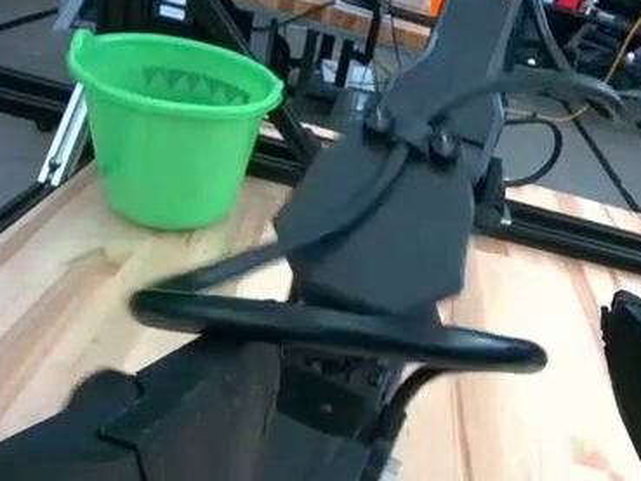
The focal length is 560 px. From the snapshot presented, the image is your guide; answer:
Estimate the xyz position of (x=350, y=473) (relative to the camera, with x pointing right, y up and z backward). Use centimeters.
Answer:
(1.0, -7.2, -17.7)

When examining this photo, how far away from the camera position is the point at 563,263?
2.010 ft

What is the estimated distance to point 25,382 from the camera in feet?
1.197

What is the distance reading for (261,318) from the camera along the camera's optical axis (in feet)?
0.316

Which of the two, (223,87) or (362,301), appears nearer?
(362,301)

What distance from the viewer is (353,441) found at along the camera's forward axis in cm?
17.5

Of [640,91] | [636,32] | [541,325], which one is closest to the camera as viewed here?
[541,325]

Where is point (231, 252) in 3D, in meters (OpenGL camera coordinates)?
(-0.075, -0.010, -0.513)

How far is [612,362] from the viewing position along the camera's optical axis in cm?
9.6

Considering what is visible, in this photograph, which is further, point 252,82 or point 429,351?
point 252,82

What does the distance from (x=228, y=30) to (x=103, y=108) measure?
172 mm

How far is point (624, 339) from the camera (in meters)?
0.091

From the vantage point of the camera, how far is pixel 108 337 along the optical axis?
40.6cm

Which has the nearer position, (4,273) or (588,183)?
(4,273)

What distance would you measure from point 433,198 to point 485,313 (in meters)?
0.358

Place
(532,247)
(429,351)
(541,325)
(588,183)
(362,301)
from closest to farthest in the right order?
(429,351), (362,301), (541,325), (532,247), (588,183)

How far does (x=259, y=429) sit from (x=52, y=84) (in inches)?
26.87

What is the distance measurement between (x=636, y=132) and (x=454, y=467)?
14.500ft

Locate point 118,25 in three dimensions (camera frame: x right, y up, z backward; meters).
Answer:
(-0.187, 0.204, -0.561)

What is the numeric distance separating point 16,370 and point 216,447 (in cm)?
34.2

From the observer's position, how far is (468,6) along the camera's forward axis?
0.895ft

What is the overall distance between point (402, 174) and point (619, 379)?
10.4 centimetres

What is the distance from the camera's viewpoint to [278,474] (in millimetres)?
178
